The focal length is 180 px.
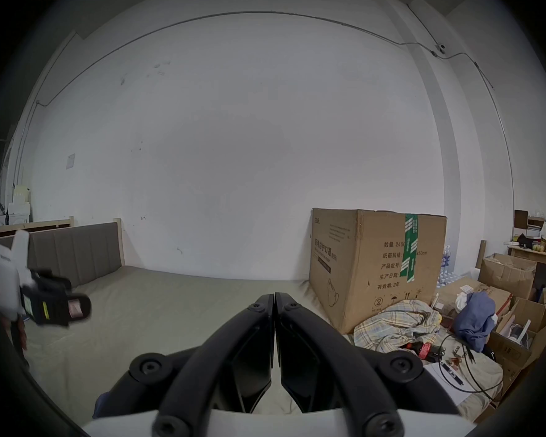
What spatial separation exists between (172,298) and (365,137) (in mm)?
1663

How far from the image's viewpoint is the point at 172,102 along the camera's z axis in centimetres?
106.0

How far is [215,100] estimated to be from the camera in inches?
42.44

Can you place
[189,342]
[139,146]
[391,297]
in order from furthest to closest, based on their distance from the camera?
[139,146], [391,297], [189,342]

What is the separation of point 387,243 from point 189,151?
1.28 metres

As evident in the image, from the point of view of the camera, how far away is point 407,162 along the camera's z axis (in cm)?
116.3

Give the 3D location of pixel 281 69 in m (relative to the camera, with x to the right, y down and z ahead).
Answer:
(0.060, -1.197, 1.073)

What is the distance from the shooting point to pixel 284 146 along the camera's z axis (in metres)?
1.12

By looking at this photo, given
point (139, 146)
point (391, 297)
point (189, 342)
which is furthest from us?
point (139, 146)

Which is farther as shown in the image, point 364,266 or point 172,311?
point 172,311

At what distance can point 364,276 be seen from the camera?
0.55m

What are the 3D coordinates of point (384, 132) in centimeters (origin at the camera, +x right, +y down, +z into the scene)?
(90.9, -70.3, 113.5)

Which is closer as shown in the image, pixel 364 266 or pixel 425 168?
pixel 364 266

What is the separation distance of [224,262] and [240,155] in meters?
0.73

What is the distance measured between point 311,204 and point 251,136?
0.62 metres

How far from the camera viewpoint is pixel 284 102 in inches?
43.22

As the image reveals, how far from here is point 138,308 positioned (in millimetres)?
600

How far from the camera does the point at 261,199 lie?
3.739 feet

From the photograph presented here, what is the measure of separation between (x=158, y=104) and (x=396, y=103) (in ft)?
6.83

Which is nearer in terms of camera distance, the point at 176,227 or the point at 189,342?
the point at 189,342

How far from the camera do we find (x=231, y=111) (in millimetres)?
1090

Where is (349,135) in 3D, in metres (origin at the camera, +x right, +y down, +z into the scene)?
(0.561, -0.617, 1.128)

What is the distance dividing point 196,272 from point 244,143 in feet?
3.17
